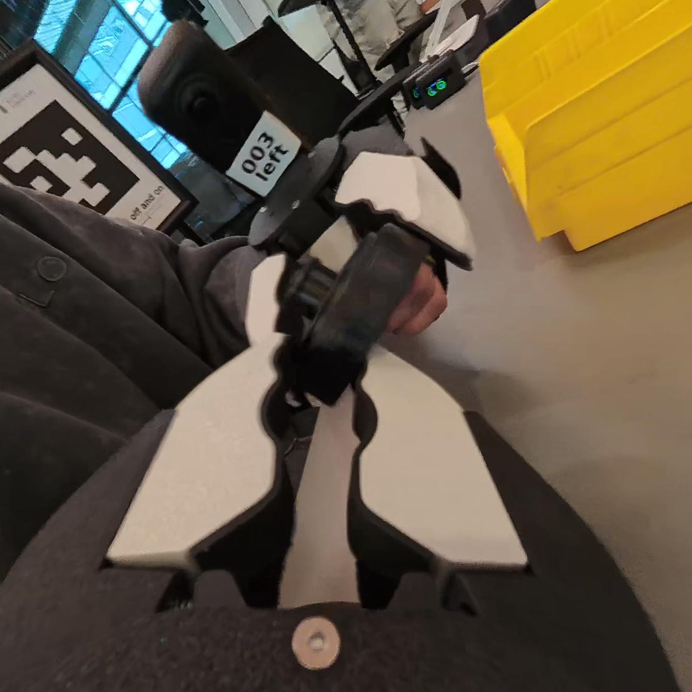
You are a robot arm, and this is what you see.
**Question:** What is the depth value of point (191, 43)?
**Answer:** It's roughly 17.2 centimeters from the lens.

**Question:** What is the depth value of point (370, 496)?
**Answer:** It's roughly 7.1 centimeters from the lens.

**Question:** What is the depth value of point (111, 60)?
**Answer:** It's roughly 410.8 centimeters from the lens.

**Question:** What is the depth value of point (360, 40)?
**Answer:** It's roughly 212.1 centimeters from the lens.

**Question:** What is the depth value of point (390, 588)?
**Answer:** It's roughly 20.1 centimeters from the lens.

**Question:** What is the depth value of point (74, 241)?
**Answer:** It's roughly 37.2 centimeters from the lens.

